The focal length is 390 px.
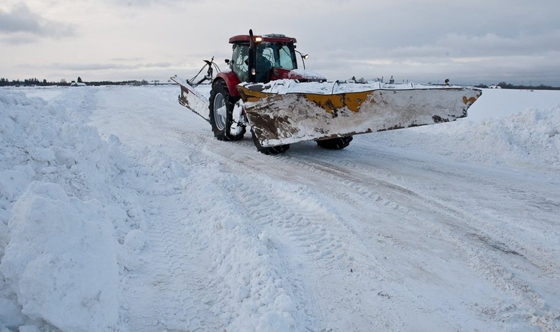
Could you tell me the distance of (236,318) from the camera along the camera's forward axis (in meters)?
2.34

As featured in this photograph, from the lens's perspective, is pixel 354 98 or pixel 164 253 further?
pixel 354 98

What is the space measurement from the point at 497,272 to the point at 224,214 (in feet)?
7.73

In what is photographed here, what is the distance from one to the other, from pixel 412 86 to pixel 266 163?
8.15 feet

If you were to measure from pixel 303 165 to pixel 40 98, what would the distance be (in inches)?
177

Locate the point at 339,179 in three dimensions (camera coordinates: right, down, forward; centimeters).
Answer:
(80, 18, 532)

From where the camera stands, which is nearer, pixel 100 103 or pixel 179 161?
pixel 179 161

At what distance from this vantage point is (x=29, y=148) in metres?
3.78

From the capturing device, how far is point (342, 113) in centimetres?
585

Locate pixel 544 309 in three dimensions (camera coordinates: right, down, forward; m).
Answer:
(1.68, 0.91, 2.51)

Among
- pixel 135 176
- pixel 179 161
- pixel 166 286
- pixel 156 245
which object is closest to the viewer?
pixel 166 286

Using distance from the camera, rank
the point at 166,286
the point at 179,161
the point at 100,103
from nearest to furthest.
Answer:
1. the point at 166,286
2. the point at 179,161
3. the point at 100,103

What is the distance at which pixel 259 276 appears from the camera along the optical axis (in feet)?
8.84

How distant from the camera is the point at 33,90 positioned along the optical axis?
3156 centimetres

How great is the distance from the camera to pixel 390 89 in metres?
5.54

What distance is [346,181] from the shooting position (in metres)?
5.21

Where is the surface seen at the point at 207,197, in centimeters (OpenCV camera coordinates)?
(-80, 35, 436)

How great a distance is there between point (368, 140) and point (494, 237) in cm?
505

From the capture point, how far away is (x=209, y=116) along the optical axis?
9.32 m

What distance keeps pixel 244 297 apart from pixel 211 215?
4.79ft

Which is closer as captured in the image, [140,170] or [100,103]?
[140,170]

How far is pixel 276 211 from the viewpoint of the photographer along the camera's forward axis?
13.4 ft

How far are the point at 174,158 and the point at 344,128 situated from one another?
2.69 metres
